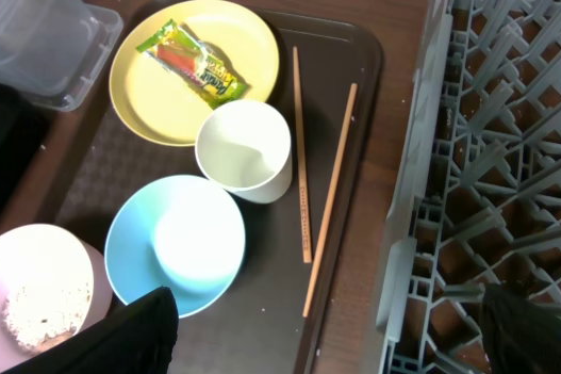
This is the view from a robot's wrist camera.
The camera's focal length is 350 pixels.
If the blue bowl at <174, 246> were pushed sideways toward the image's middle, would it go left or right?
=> Right.
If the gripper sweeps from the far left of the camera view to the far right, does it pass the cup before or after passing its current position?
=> Before.
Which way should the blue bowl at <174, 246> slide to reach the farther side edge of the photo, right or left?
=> Right.
